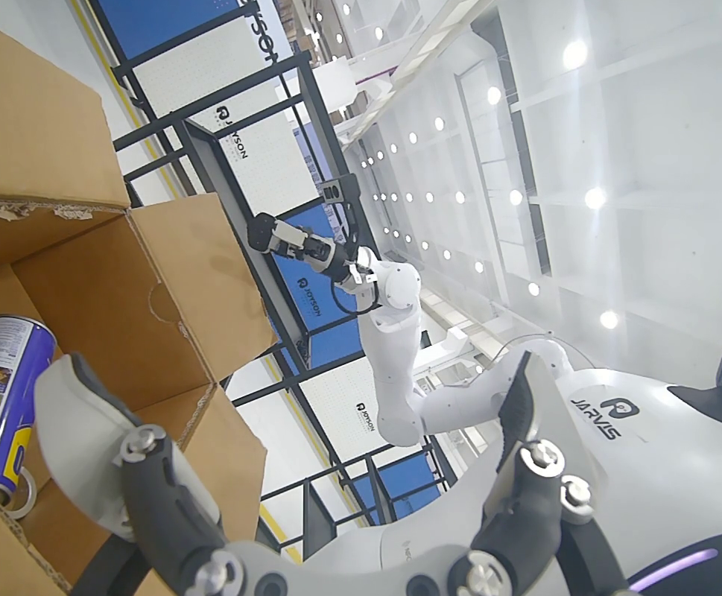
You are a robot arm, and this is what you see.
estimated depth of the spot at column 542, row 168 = 4.8 m
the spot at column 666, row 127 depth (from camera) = 3.6 m
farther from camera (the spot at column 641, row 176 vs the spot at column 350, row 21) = the spot at column 350, row 21
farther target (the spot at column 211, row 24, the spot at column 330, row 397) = the spot at column 330, row 397
